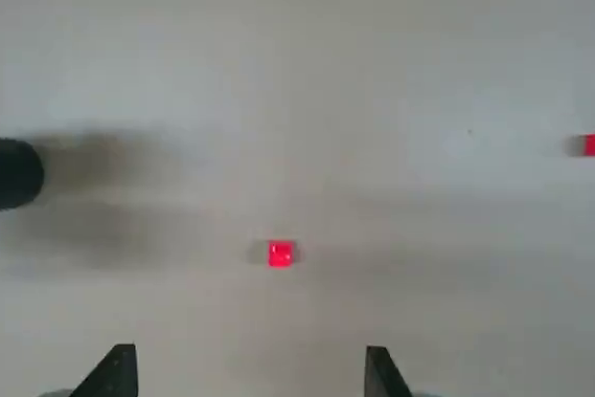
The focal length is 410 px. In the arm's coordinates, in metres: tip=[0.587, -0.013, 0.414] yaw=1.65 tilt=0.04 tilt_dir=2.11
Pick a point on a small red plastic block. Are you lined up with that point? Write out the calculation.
Small red plastic block: pixel (280, 249)
Going straight down, the gripper lands at: (263, 225)
Error right in the image ≈ 0.024 m
Error up in the image ≈ -0.031 m
Image right, in the arm's axes = (cos(yaw), sin(yaw)) = (cos(1.65), sin(1.65)) = (-0.079, 0.997)
Image up, in the arm's axes = (-sin(yaw), cos(yaw)) = (-0.997, -0.079)
Move = error right · image right + error up · image up = 0.024 · (-0.079, 0.997) + (-0.031) · (-0.997, -0.079) = (0.029, 0.026) m
Target = tip + move = (0.587, -0.013) + (0.029, 0.026) = (0.616, 0.013) m
Distance to move = √(0.029² + 0.026²) = 0.039 m
Lined up (within 0.02 m)? 0.039 ≥ 0.02, so no
